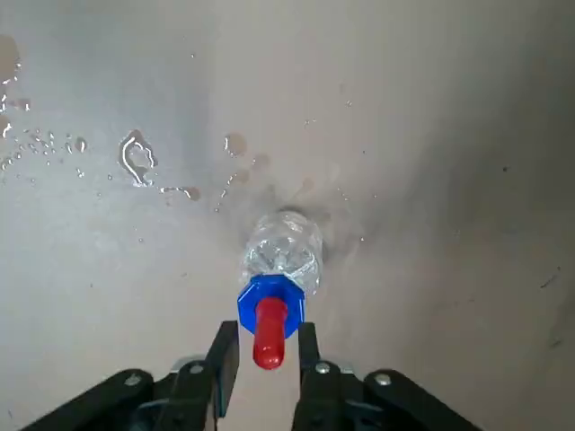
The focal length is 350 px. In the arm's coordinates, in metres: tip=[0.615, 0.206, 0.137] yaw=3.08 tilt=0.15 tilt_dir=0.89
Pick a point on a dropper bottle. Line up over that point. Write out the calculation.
Dropper bottle: at (279, 257)
Where the gripper would land: (269, 338)
Error right in the picture ≈ -0.004 m
Error up in the picture ≈ 0.013 m
Picture right, in the arm's axes = (cos(yaw), sin(yaw)) = (cos(3.08), sin(3.08)) = (-0.998, 0.062)
Picture up, in the arm's axes = (-sin(yaw), cos(yaw)) = (-0.062, -0.998)
Move = error right · picture right + error up · picture up = -0.004 · (-0.998, 0.062) + 0.013 · (-0.062, -0.998) = (0.003, -0.013) m
Target = tip + move = (0.615, 0.206) + (0.003, -0.013) = (0.618, 0.193) m
Length of the move = √(0.003² + (-0.013)²) = 0.013 m
Lined up before the move (within 0.02 m)? 0.013 < 0.02, so yes
